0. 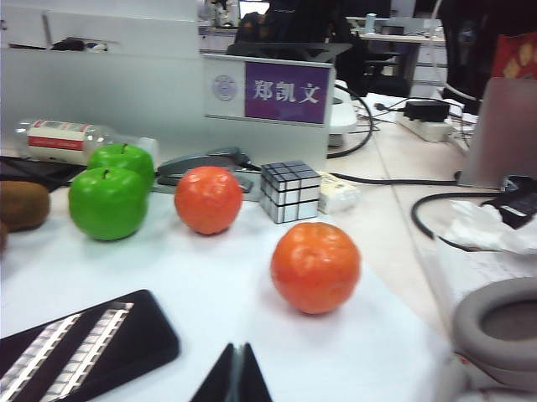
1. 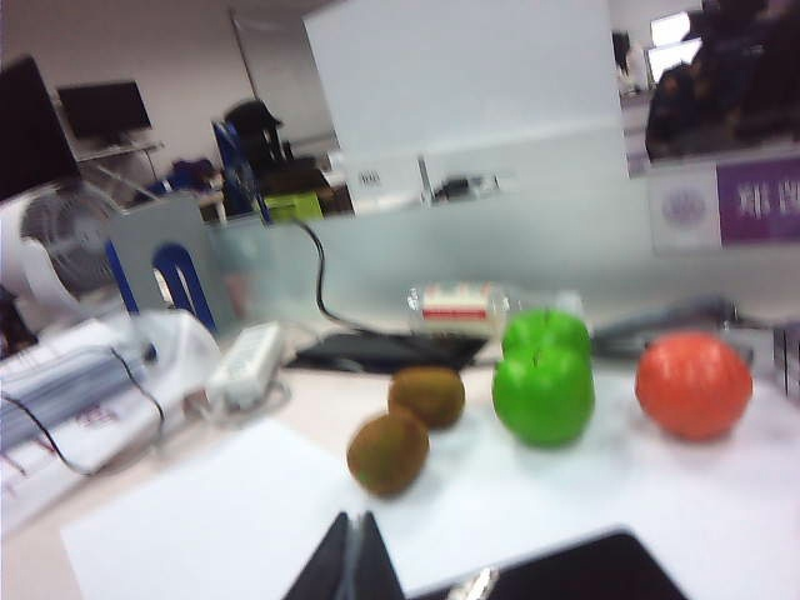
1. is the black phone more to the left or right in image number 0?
Left
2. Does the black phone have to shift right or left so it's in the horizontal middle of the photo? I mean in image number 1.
Left
